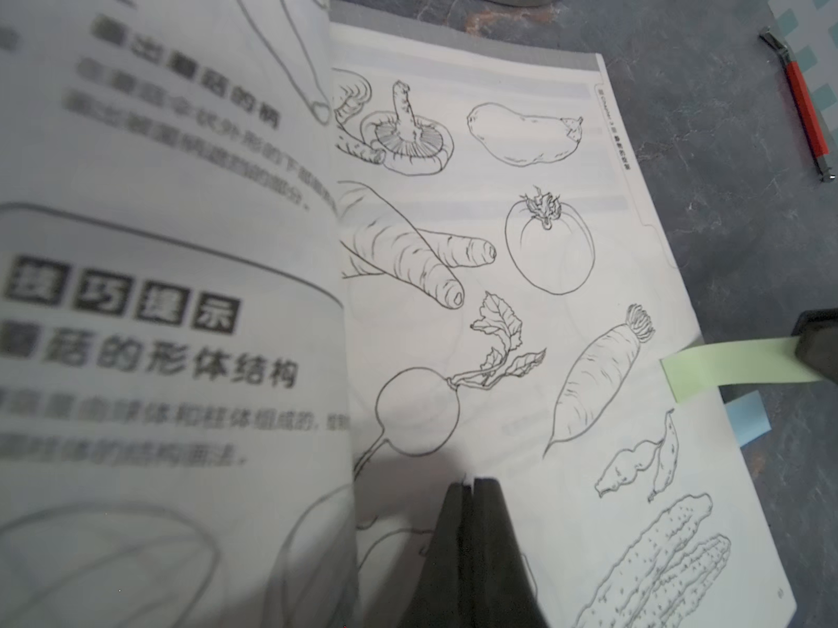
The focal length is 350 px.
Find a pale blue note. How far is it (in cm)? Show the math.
Position in the image: (747, 421)
Endpoints: (741, 396), (756, 438)
Size in pixels = √((756 − 741)² + (438 − 396)²) = 45 px
Real size ≈ 2.2 cm
Distance = focal length × real size ÷ size in pixels = 350 × 2.2 ÷ 45 = 17.1 cm
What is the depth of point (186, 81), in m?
0.07
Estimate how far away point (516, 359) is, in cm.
12.4
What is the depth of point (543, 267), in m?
0.14
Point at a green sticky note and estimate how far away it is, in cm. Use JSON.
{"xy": [723, 369], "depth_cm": 16.0}
